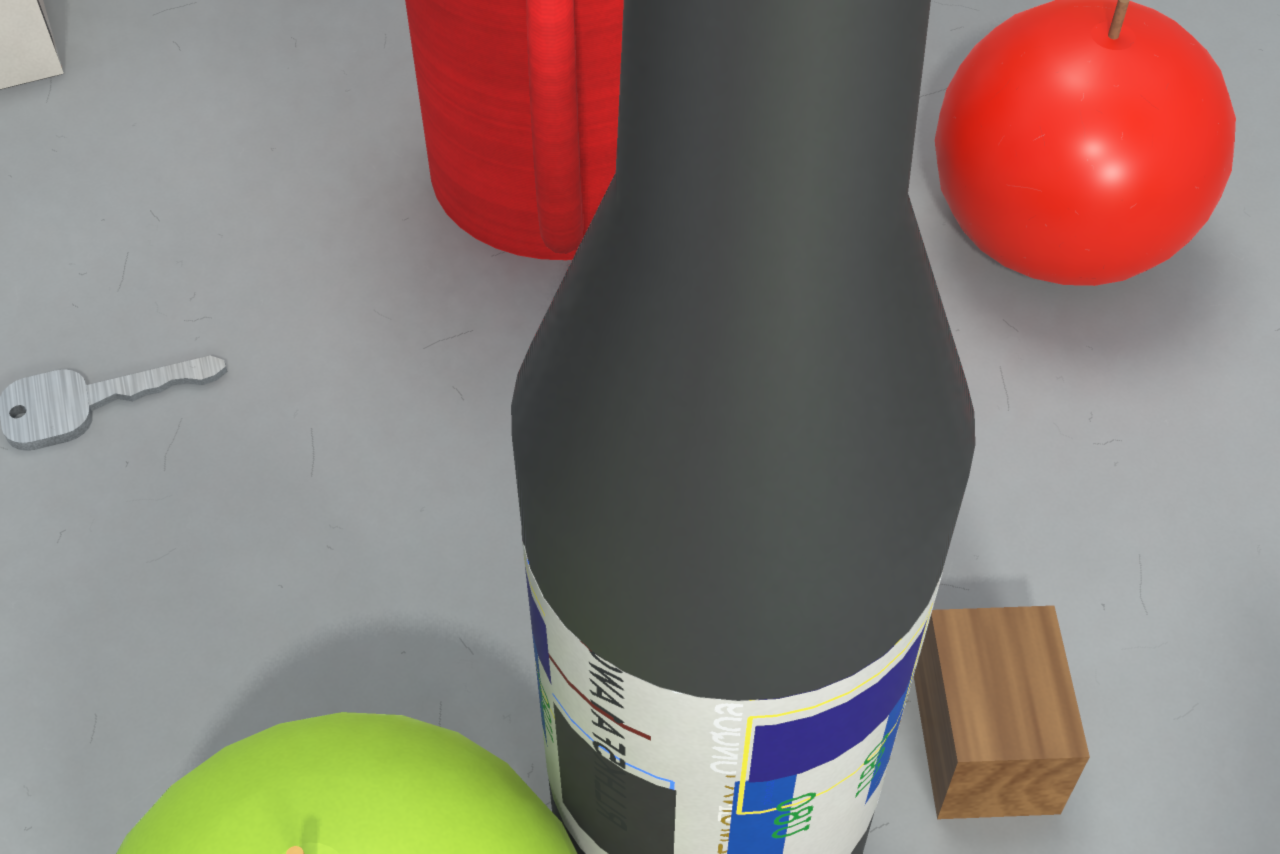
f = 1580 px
Measured from the camera, the closer of the spot at pixel (945, 604) and the spot at pixel (699, 772) is the spot at pixel (699, 772).
Measured from the camera, the closer of the spot at pixel (647, 580) and the key near (74, 401) is the spot at pixel (647, 580).
Measured from the camera, the closer of the block near (998, 713) and the mug near (495, 115) is the block.
Measured from the camera, the closer of the spot at pixel (678, 642) and the spot at pixel (1, 805) is the spot at pixel (678, 642).
Measured from the camera, the closer of the spot at pixel (714, 588) and the spot at pixel (1183, 841) is the spot at pixel (714, 588).
The straight-line distance between the block near (998, 713) and the key near (74, 401) is 8.9 inches.
The direct distance between the spot at pixel (1183, 841) and the mug near (495, 115) works out to 8.7 inches.
